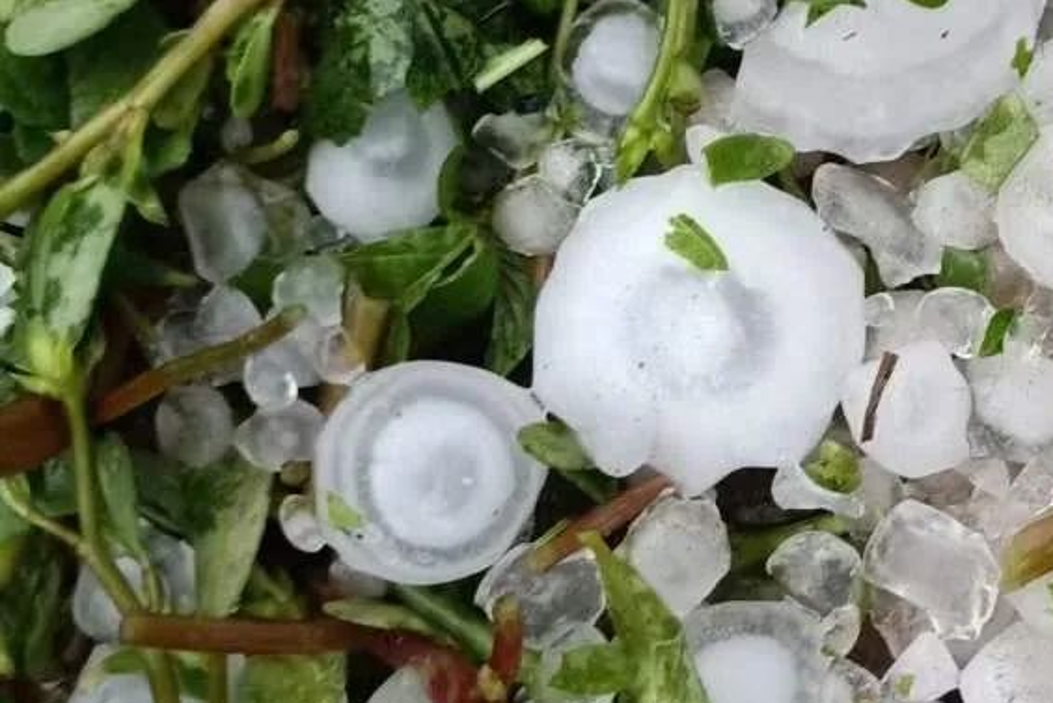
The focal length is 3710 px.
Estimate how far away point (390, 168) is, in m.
0.394
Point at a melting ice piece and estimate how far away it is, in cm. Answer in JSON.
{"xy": [886, 32], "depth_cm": 38.6}
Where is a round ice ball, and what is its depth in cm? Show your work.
Position in the image: (427, 472)
Edges: (340, 547), (522, 388)
Apparent span = √((522 − 340)² + (547 − 388)²) = 242 px
True span ≈ 2.5 cm
Distance from the camera = focal length × true span ÷ apparent span = 3710 × 2.5 ÷ 242 = 38.3 cm
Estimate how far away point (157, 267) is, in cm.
39.7
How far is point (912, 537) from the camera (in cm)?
39.1
